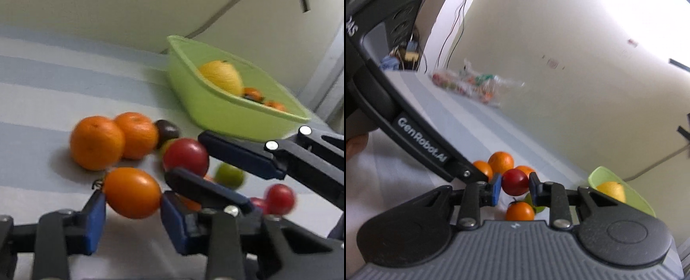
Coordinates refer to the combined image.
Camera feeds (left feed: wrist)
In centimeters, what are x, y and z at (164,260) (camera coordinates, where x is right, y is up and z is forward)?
(-0.3, -7.5, 17.5)

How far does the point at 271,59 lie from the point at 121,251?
560mm

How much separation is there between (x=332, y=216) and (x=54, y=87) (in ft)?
1.10

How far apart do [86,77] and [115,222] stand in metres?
0.18

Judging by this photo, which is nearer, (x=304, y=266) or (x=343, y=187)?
(x=304, y=266)

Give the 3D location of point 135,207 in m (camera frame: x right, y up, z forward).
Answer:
(-0.018, -0.034, 0.146)

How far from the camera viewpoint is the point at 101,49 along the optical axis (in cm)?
39.6

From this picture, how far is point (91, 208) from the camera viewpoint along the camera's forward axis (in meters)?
0.12

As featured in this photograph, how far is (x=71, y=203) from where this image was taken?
175 millimetres

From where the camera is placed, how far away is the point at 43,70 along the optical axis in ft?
0.93

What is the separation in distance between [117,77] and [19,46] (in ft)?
0.42

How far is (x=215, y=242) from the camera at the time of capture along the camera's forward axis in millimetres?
85

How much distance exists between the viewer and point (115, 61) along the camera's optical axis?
37.5cm

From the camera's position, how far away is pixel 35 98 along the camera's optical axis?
0.24 metres

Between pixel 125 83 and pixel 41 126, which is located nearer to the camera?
pixel 41 126

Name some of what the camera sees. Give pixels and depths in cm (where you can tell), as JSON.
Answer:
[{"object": "small orange", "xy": [132, 192], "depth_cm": 14.6}, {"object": "large yellow citrus", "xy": [221, 71], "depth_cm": 32.6}, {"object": "green basin", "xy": [209, 104], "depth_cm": 29.6}, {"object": "dark plum", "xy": [167, 129], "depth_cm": 25.2}, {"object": "green fruit", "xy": [229, 173]}]

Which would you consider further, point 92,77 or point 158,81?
point 158,81

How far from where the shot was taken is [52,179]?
18.2cm
